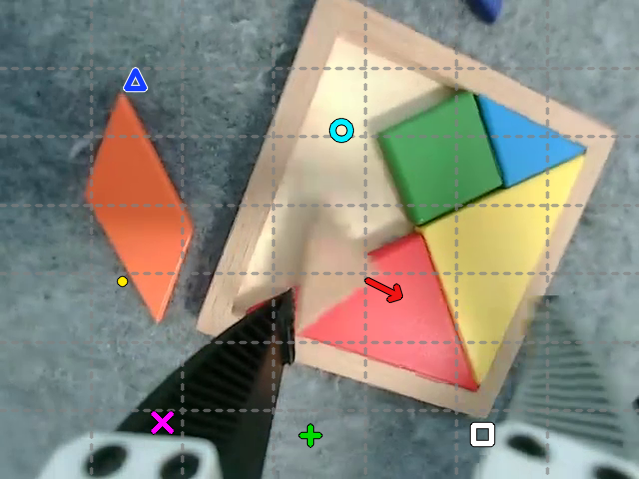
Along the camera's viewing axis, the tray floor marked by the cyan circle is six inches out.
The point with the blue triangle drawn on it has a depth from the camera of six inches.
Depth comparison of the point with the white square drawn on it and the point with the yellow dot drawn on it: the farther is the point with the white square drawn on it.
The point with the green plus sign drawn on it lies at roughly seven inches from the camera.
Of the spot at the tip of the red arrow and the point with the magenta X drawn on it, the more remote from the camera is the spot at the tip of the red arrow.
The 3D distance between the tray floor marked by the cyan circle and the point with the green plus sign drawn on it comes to five inches.
